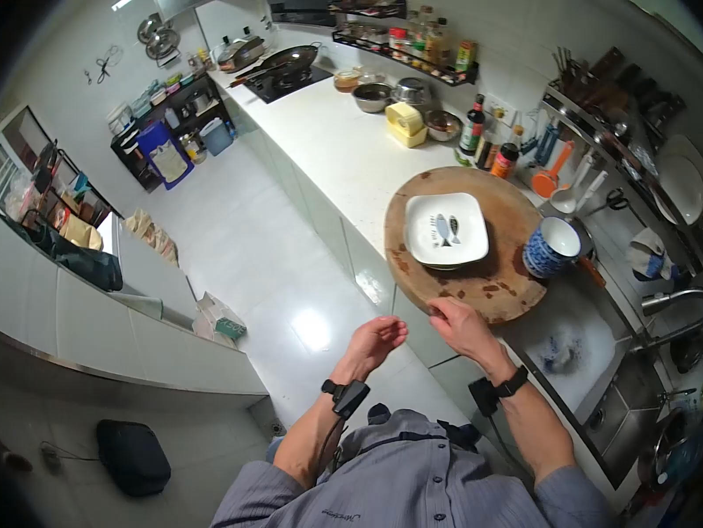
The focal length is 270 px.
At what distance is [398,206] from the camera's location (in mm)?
707

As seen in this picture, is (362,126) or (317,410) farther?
(362,126)

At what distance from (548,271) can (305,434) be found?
0.61 meters

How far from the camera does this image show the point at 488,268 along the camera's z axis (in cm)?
60.4

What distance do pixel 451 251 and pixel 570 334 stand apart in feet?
1.79

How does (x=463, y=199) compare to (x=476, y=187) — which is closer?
(x=463, y=199)

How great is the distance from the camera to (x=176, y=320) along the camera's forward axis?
115.7cm

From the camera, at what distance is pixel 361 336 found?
19.92 inches

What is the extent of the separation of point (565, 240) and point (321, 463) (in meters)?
0.69

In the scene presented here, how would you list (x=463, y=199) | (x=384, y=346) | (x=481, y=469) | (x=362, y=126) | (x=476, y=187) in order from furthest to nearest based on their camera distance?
(x=362, y=126) → (x=476, y=187) → (x=463, y=199) → (x=384, y=346) → (x=481, y=469)

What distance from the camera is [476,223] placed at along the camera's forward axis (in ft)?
1.93

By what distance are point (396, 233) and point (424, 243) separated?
9.1cm

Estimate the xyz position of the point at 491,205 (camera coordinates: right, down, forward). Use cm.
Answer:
(38.5, -16.5, 66.7)

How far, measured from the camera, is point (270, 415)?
130.3cm

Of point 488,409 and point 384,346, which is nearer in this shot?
point 488,409

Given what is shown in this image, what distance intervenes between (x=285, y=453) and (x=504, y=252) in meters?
0.66

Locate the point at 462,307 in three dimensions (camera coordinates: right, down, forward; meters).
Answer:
(0.186, 0.072, 0.425)

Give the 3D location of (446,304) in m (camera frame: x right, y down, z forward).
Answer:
(0.164, 0.069, 0.444)

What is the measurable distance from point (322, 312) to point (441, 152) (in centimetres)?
103.6

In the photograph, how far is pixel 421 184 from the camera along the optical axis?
737mm

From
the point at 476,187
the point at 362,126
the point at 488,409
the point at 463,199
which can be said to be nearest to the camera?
the point at 488,409

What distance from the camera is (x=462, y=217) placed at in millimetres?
610

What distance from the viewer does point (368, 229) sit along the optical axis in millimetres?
779
